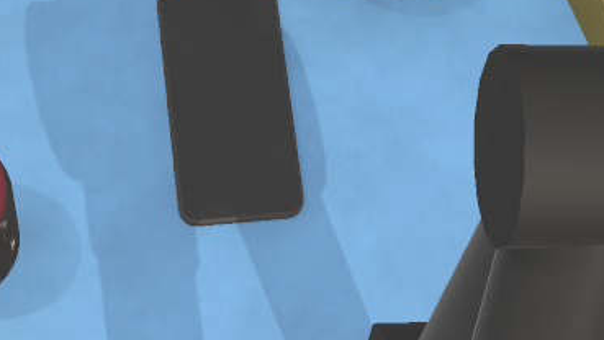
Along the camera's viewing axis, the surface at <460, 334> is 58.1 centimeters out.
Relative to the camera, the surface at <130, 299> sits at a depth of 87.7 centimeters.
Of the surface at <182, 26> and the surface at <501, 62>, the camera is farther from the surface at <182, 26>.
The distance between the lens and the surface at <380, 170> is 92.2 centimeters.
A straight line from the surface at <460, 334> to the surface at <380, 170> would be 34.7 centimeters long.
